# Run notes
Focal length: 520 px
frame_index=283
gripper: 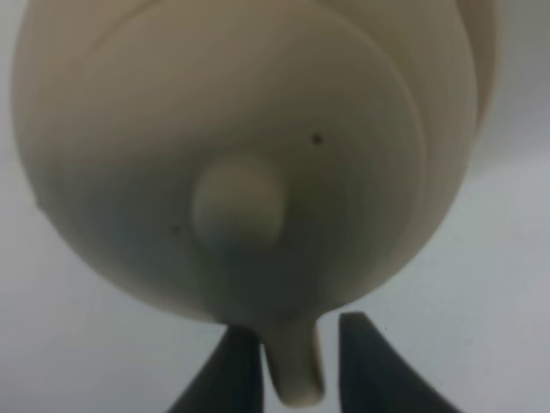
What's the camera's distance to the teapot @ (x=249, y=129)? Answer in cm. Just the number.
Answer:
8.5
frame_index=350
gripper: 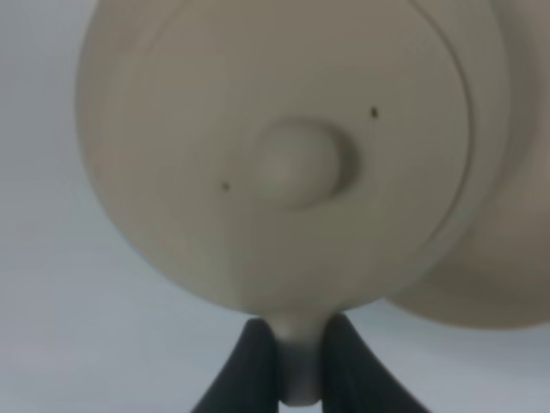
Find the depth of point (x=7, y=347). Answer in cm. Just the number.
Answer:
22.3
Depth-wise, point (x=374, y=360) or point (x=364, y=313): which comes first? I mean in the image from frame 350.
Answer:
point (x=374, y=360)
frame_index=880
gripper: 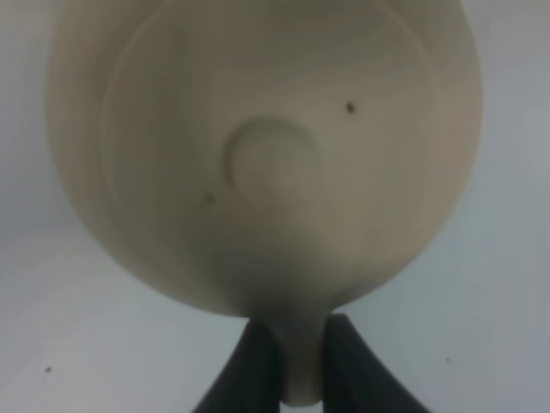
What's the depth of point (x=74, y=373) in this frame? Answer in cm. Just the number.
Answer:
25.9
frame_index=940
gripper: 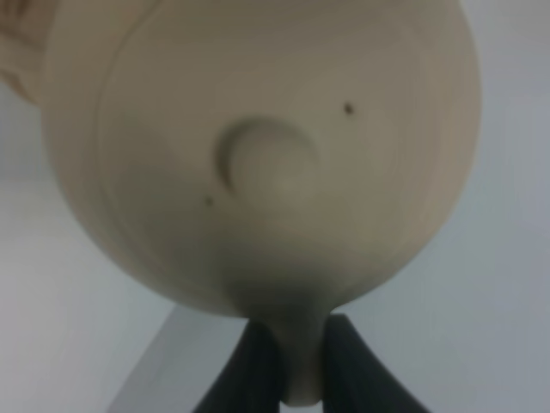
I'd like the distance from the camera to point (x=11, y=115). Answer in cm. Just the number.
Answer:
19.7
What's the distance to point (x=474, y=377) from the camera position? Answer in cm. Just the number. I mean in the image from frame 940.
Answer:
43.4
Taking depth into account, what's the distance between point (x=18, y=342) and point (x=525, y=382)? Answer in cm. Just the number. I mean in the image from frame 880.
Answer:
36.2
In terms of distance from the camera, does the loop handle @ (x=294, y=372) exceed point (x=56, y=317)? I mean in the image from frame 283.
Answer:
Nope.
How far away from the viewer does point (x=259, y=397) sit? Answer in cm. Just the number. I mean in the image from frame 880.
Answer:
8.5
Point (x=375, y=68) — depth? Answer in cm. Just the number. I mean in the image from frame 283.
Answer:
8.7
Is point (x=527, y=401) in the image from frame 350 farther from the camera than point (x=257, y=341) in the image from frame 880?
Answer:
Yep.
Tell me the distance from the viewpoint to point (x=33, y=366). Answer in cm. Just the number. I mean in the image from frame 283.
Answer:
19.9
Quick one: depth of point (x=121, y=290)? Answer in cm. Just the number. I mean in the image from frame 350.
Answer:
20.7
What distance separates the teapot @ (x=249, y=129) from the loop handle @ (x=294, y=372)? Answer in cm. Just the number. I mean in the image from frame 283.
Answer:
5.8
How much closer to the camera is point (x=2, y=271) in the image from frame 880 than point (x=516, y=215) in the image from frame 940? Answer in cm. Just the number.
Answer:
19.0
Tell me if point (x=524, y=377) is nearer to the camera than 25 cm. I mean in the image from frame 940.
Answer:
Nope.
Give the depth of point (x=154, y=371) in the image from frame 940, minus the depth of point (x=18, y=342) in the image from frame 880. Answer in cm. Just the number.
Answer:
24.0
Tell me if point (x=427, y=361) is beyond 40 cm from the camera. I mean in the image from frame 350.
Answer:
Nope.
